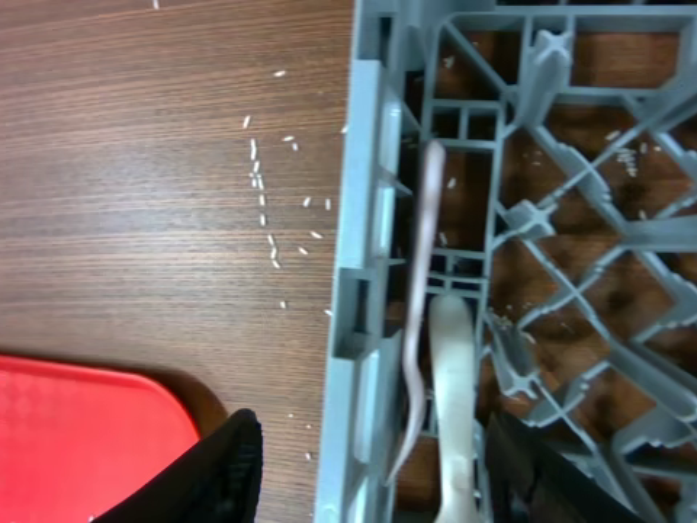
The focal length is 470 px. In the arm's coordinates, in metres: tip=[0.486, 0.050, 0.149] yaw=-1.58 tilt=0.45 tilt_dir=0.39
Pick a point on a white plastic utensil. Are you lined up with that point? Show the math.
White plastic utensil: at (450, 314)
Where the gripper would land: (425, 329)
Offset right in the picture ~ 0.012 m
Offset up in the picture ~ 0.007 m
Picture right, in the arm's axes = (cos(yaw), sin(yaw)) = (cos(-1.58), sin(-1.58)) = (-0.009, -1.000)
Picture up, in the arm's axes = (-sin(yaw), cos(yaw)) = (1.000, -0.009)
Move = offset right * picture right + offset up * picture up = 0.012 * (-0.009, -1.000) + 0.007 * (1.000, -0.009) = (0.007, -0.012) m
Goal = tip + move = (0.486, 0.050) + (0.007, -0.012) = (0.493, 0.038) m
Length of the move = sqrt(0.007**2 + (-0.012)**2) = 0.014 m
Lined up (within 0.02 m)? 0.014 < 0.02, so yes
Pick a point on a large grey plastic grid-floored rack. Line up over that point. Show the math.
Large grey plastic grid-floored rack: at (657, 234)
Where the gripper would land: (425, 329)
Offset right in the picture ~ 0.104 m
Offset up in the picture ~ 0.046 m
Picture right, in the arm's axes = (cos(yaw), sin(yaw)) = (cos(-1.58), sin(-1.58)) = (-0.009, -1.000)
Picture up, in the arm's axes = (-sin(yaw), cos(yaw)) = (1.000, -0.009)
Move = offset right * picture right + offset up * picture up = 0.104 * (-0.009, -1.000) + 0.046 * (1.000, -0.009) = (0.045, -0.104) m
Goal = tip + move = (0.486, 0.050) + (0.045, -0.104) = (0.531, -0.054) m
Length of the move = sqrt(0.045**2 + (-0.104)**2) = 0.113 m
Lined up to begin with (within 0.02 m)? 0.113 >= 0.02, so no
